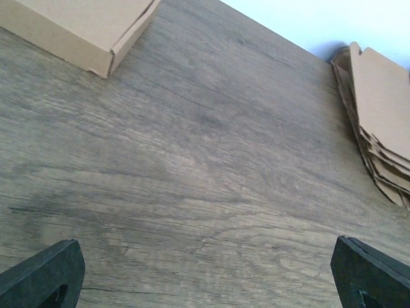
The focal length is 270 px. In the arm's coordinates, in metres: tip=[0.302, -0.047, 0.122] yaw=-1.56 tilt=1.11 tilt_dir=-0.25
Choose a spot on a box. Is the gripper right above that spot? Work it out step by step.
Box: pixel (71, 17)
Where the gripper would land: (128, 297)
Offset right in the picture ≈ -0.093 m
Offset up in the picture ≈ 0.207 m
Picture right, in the arm's axes = (cos(yaw), sin(yaw)) = (cos(-1.56), sin(-1.56)) = (0.011, -1.000)
Picture up, in the arm's axes = (-sin(yaw), cos(yaw)) = (1.000, 0.011)
Move = offset right × picture right + offset up × picture up = -0.093 × (0.011, -1.000) + 0.207 × (1.000, 0.011) = (0.206, 0.095) m
Target = tip + move = (0.302, -0.047) + (0.206, 0.095) = (0.508, 0.048) m
Distance to move = √(0.206² + 0.095²) = 0.227 m
Lined up (within 0.02 m)? 0.227 ≥ 0.02, so no
